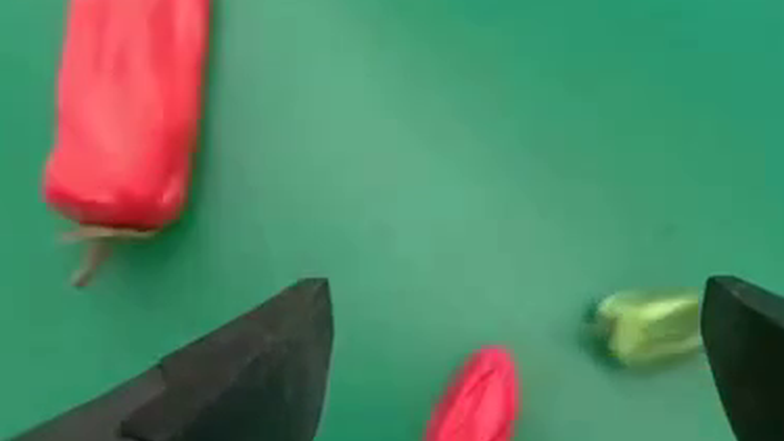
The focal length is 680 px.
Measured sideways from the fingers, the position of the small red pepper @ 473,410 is 0.3 inches left.
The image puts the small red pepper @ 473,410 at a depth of 8.3 inches.
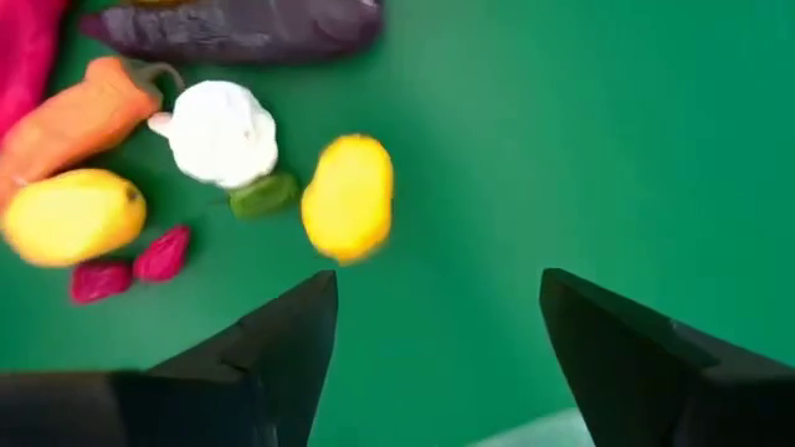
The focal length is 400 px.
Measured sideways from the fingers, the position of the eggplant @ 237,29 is 3.5 inches left.
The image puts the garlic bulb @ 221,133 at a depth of 8.0 inches.
